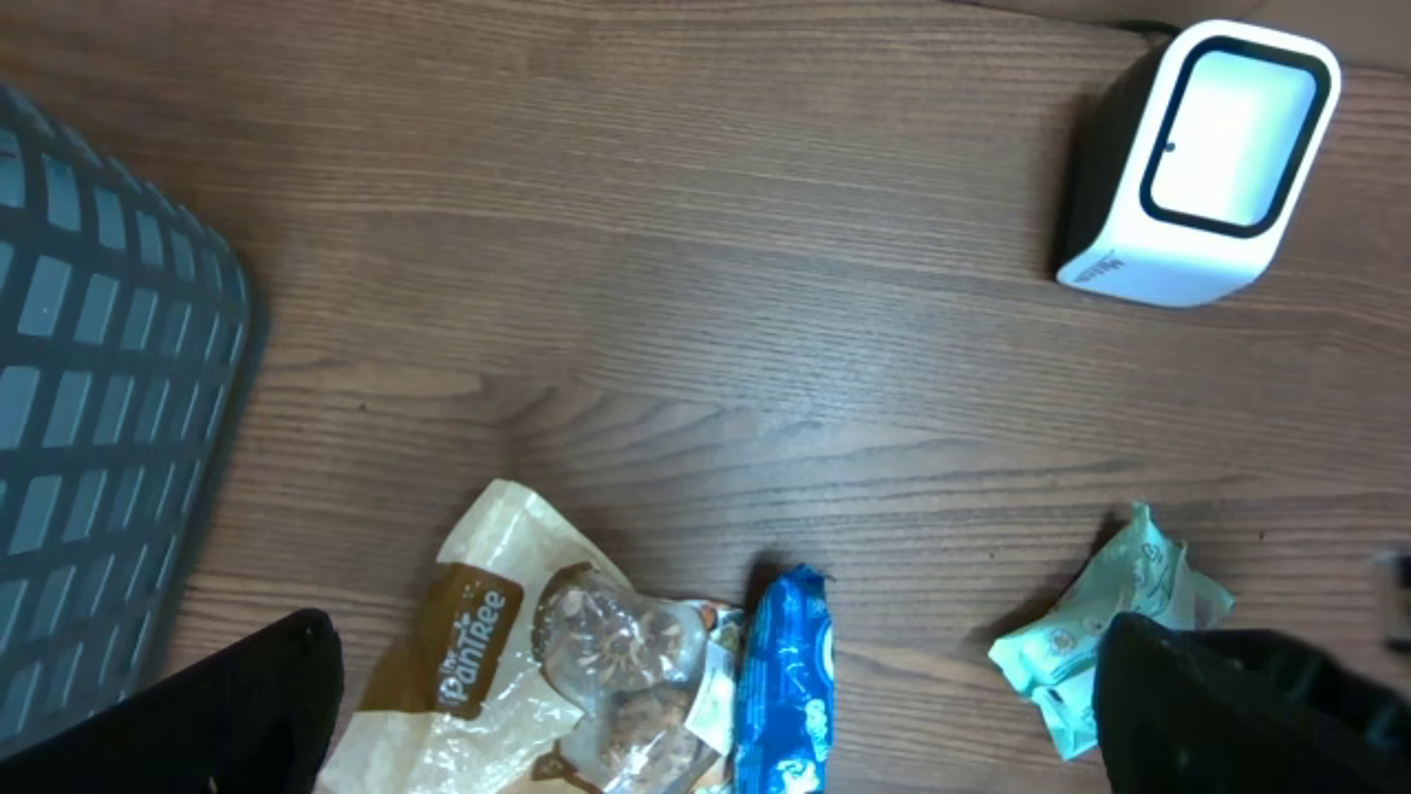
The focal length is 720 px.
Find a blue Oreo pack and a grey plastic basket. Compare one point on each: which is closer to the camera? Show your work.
Blue Oreo pack: pixel (785, 680), depth ≈ 34.9 cm
Grey plastic basket: pixel (128, 307), depth ≈ 26.9 cm
Comparison: 26.9 < 34.9
Closer: grey plastic basket
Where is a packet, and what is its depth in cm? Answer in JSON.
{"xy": [552, 691], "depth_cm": 34.8}
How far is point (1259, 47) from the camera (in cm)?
33.4
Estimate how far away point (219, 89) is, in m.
0.395
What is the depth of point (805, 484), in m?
0.399
